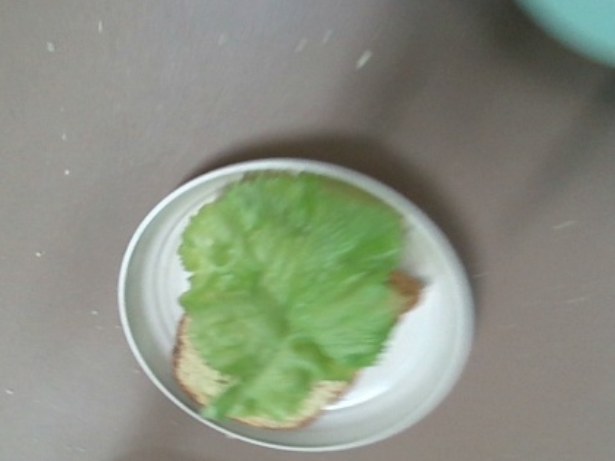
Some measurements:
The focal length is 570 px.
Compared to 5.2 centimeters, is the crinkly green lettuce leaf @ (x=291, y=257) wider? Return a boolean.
True
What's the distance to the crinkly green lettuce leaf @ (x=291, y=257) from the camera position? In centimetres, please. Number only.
29.9
